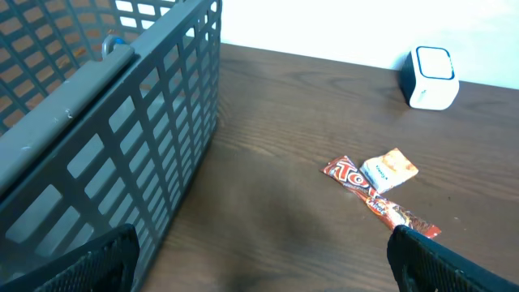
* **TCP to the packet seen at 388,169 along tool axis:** 278 millimetres.
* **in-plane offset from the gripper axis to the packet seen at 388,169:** Right by 196 millimetres; down by 139 millimetres.
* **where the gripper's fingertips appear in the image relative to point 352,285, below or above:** Above.
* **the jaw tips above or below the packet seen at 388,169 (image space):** Below.
